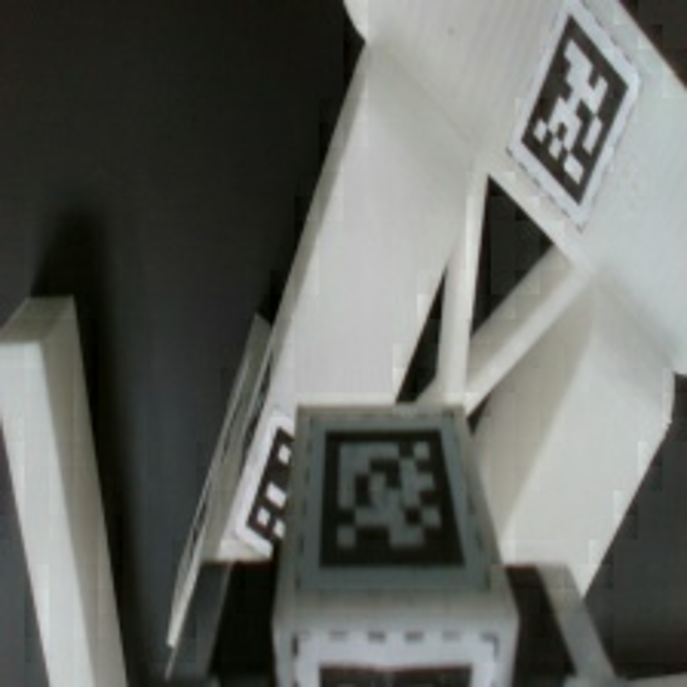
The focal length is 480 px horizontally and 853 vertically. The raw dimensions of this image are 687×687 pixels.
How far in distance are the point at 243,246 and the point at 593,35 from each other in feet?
0.487

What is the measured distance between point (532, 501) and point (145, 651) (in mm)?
220

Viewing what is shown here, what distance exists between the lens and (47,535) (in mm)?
212

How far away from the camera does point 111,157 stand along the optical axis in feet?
0.682

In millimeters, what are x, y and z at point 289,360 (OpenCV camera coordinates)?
(-15, 3, 124)

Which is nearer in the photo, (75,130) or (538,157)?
(538,157)

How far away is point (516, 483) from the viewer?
0.461 ft

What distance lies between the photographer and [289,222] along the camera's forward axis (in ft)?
0.718

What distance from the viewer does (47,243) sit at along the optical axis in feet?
0.702

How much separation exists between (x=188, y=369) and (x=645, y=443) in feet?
0.611

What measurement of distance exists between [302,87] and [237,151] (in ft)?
0.106

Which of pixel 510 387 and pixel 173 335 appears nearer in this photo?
pixel 510 387

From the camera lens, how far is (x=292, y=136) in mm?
211

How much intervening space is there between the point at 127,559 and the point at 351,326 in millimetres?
187

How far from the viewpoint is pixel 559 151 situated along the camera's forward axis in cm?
12.6

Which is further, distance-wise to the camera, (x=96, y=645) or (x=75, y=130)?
(x=96, y=645)

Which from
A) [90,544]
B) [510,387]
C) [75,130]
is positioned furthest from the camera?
[90,544]

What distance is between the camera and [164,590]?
25.9 centimetres

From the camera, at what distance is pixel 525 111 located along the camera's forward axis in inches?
4.89

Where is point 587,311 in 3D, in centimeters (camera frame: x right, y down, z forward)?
(6.6, -0.4, 13.4)

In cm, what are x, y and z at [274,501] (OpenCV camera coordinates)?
(-2.0, 2.5, 13.3)

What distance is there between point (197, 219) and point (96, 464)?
0.089 metres

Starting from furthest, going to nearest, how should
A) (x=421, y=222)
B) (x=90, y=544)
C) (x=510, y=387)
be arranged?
(x=90, y=544) → (x=510, y=387) → (x=421, y=222)
